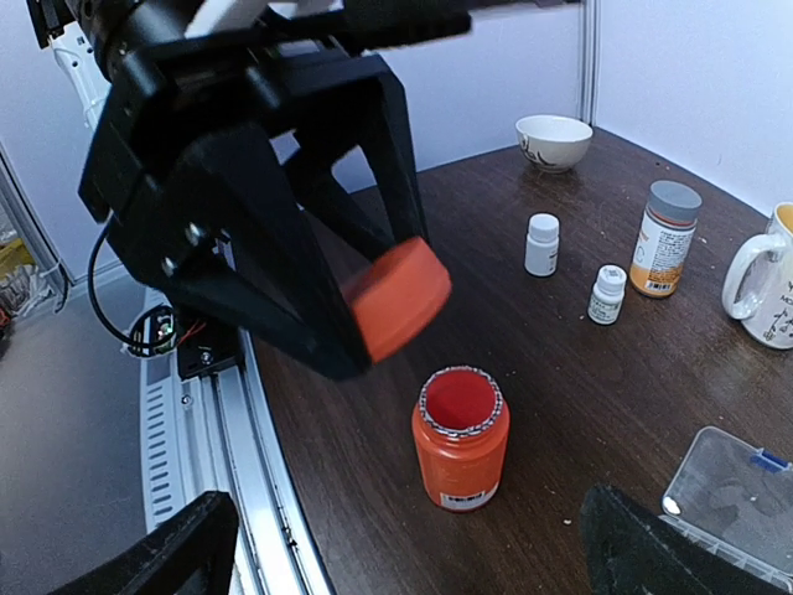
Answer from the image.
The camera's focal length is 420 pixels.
Suppose the left side of the image were blacked out. Would the cap at (675, 203) be hidden?
no
To put the cap at (675, 203) on the opposite side of the orange bottle at (461, 414) in the camera's view, should it be moved left or right?
left
